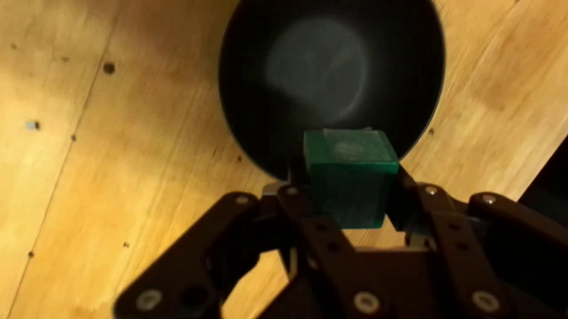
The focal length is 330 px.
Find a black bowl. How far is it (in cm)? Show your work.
Position in the image: (332, 62)
Edges: (219, 89), (440, 89)
Apparent span = 440 - 219 = 221 px
Real span: about 17.7 cm
Distance from the camera = focal length * real span / apparent span = 330 * 17.7 / 221 = 26.4 cm
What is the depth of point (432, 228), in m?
0.10
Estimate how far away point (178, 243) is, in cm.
9.5
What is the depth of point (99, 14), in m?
0.27
